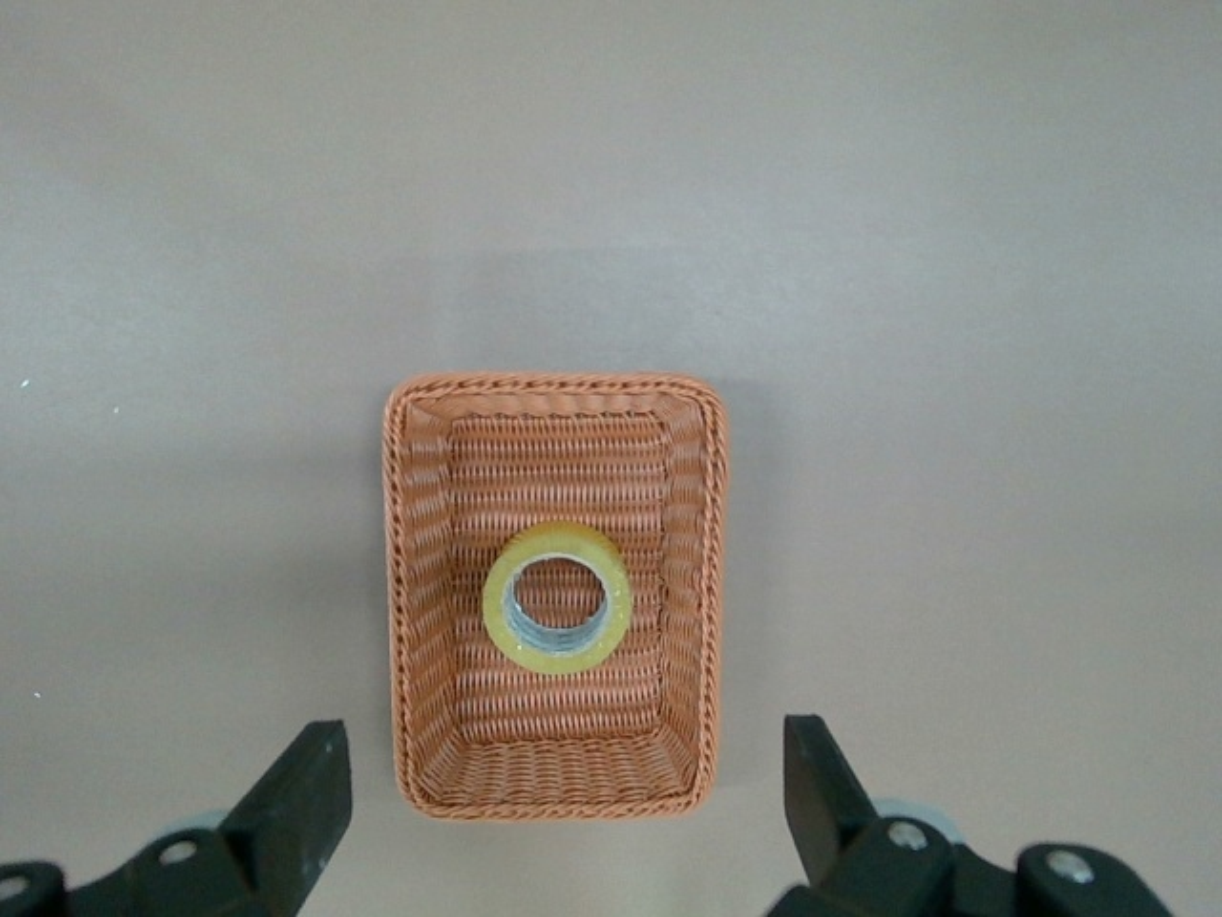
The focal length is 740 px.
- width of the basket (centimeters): 24
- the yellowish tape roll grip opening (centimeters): 11
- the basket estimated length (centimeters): 34
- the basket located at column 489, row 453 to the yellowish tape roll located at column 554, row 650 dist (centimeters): 16
